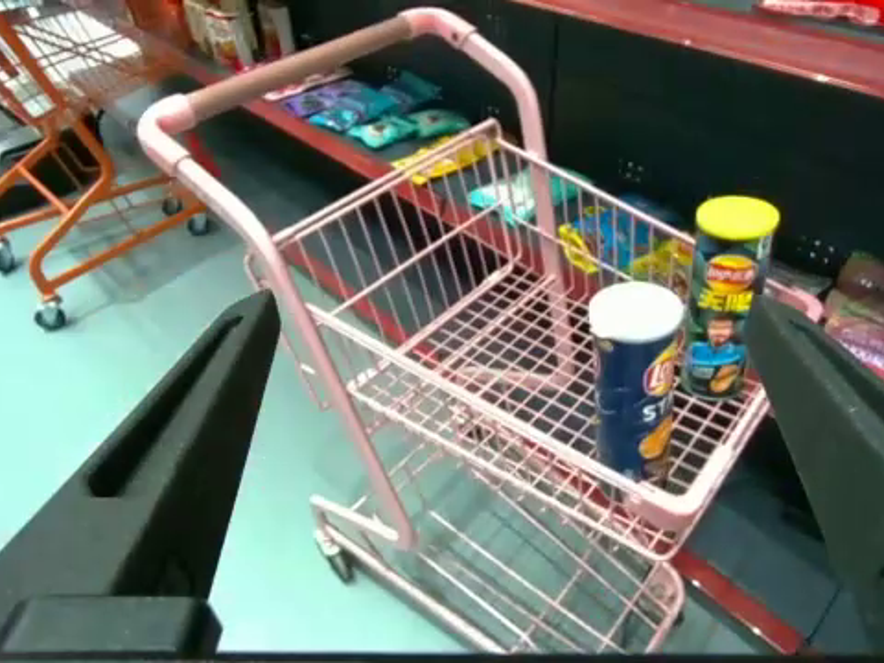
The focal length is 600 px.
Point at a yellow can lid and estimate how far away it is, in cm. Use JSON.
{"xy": [735, 218], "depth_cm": 53.5}
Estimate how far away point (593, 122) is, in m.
1.142
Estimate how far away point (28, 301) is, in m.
1.866
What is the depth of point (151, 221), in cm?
212.3
